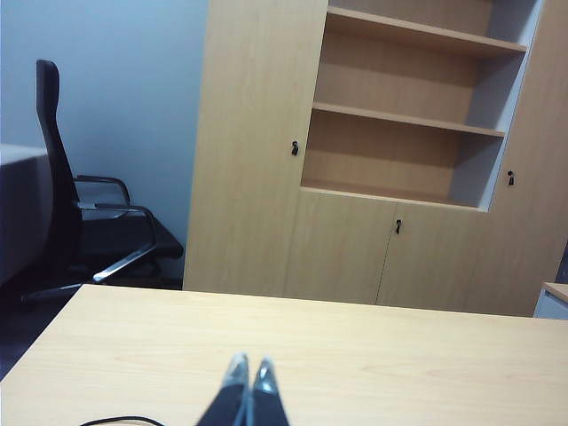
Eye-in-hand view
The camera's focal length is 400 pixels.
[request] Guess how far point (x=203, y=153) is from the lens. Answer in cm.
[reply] From the viewpoint of this photo, point (x=203, y=153) is 185.0 centimetres away.
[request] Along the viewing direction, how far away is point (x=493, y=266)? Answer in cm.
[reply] Point (x=493, y=266) sits 221.3 centimetres from the camera.
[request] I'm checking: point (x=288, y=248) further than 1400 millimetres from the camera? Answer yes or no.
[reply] Yes
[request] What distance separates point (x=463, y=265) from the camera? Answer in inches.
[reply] Relative to the camera, point (x=463, y=265) sits at a depth of 86.1 inches.
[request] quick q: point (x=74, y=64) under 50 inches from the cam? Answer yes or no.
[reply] No
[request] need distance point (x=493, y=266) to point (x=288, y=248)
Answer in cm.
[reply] The estimated distance from point (x=288, y=248) to point (x=493, y=266) is 113.5 centimetres.
